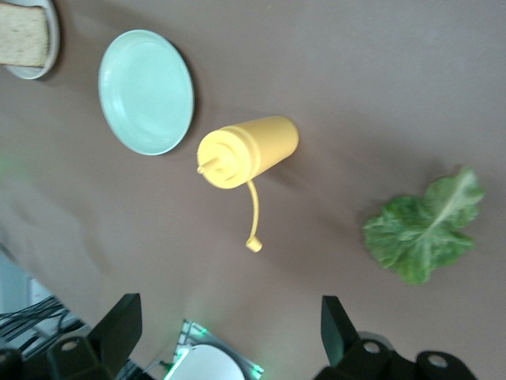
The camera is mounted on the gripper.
Operator: If this picture were rotated 180 degrees, would the yellow squeeze bottle seen at column 238, row 152 end up to the right or left of the green lettuce leaf?
Robot: Right
Operator: From the wrist camera's view, which side of the green lettuce leaf faces toward the gripper: right or left?
Robot: Left
Operator: If the photo were flipped upside down, which of the green lettuce leaf or the yellow squeeze bottle seen at column 238, row 152 would end up nearer the top edge?
Robot: The green lettuce leaf
Operator: Cutting away the image from the bottom up, is the yellow squeeze bottle seen at column 238, row 152 gone before the green lettuce leaf?
Robot: No
